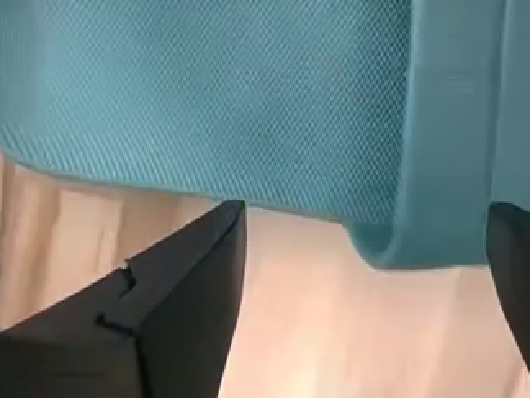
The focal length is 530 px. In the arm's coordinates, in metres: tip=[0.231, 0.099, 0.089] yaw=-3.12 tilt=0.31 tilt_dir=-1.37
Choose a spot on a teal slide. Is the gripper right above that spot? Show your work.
Teal slide: at (431, 67)
Where the gripper would land: (363, 180)
Error right in the picture ≈ 0.017 m
Error up in the picture ≈ 0.034 m
Picture right, in the arm's axes = (cos(yaw), sin(yaw)) = (cos(-3.12), sin(-3.12)) = (-1.000, -0.022)
Picture up, in the arm's axes = (-sin(yaw), cos(yaw)) = (0.022, -1.000)
Move = error right × picture right + error up × picture up = 0.017 × (-1.000, -0.022) + 0.034 × (0.022, -1.000) = (-0.016, -0.034) m
Target = tip + move = (0.231, 0.099) + (-0.016, -0.034) = (0.215, 0.065) m
Distance to move = √((-0.016)² + (-0.034)²) = 0.038 m
Lined up (within 0.02 m)? 0.038 ≥ 0.02, so no
